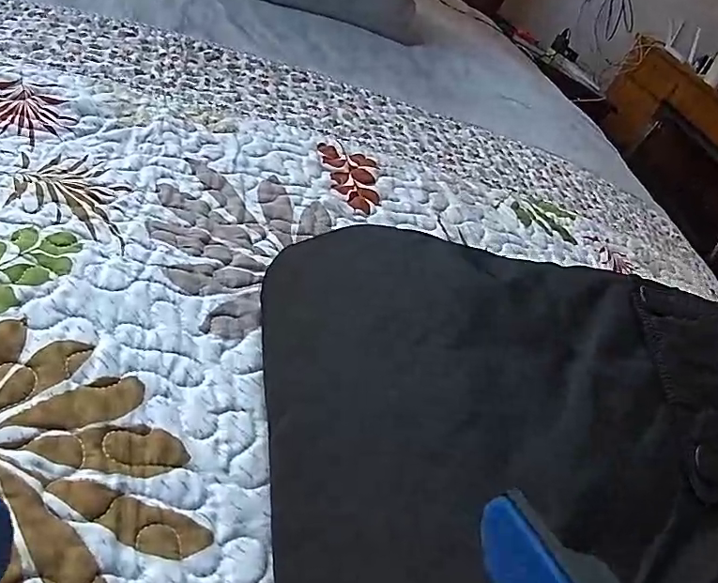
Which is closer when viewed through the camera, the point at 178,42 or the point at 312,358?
the point at 312,358

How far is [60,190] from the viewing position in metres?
0.315

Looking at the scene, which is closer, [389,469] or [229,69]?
[389,469]

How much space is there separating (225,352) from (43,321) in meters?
0.093

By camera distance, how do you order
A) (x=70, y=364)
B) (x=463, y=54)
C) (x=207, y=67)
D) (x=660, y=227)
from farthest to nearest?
(x=463, y=54) → (x=660, y=227) → (x=207, y=67) → (x=70, y=364)

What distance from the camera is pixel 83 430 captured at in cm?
20.8

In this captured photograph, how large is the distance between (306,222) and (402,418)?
0.212 m

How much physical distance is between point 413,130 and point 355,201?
0.218 meters

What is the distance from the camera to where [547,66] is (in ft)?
5.761

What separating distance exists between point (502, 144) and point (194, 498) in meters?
0.632

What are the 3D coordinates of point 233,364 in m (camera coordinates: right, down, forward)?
(-0.062, 0.036, 0.281)

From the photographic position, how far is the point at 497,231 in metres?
0.520

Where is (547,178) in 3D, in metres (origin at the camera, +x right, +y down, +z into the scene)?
(0.243, -0.144, 0.700)

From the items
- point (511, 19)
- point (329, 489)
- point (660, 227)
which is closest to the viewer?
point (329, 489)

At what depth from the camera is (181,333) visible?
0.279 m

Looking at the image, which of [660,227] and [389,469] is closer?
[389,469]

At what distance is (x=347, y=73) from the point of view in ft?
2.353

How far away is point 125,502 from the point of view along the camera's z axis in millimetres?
196

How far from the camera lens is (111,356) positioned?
9.53 inches

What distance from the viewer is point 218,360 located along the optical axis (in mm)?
277

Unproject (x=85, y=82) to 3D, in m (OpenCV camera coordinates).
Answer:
(-0.226, -0.187, 0.434)

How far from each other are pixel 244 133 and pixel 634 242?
497mm

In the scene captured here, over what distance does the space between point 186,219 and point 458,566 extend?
0.872 feet
